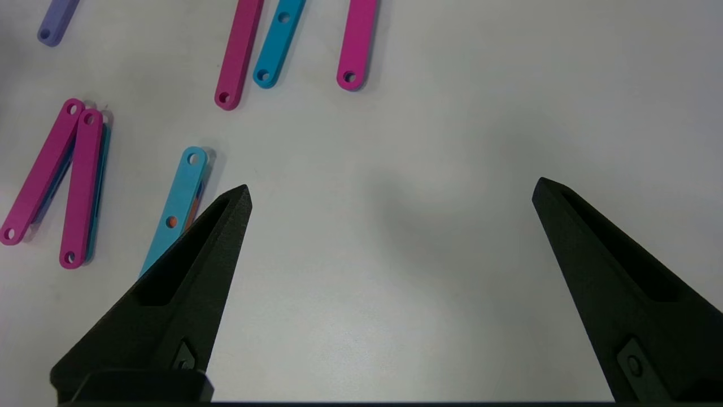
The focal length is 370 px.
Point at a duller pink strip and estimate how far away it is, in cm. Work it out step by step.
Pixel: (352, 74)
Edge pixels: (343, 41), (370, 46)
Span in the image = sqrt((370 - 343)^2 + (46 - 41)^2) = 27 px
Actual span: about 2.1 cm
Depth = focal length * actual span / span in the image = 370 * 2.1 / 27 = 28.8 cm
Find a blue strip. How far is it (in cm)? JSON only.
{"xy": [267, 78], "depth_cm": 28.9}
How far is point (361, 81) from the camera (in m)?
0.267
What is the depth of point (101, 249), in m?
0.292
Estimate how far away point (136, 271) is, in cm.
28.4
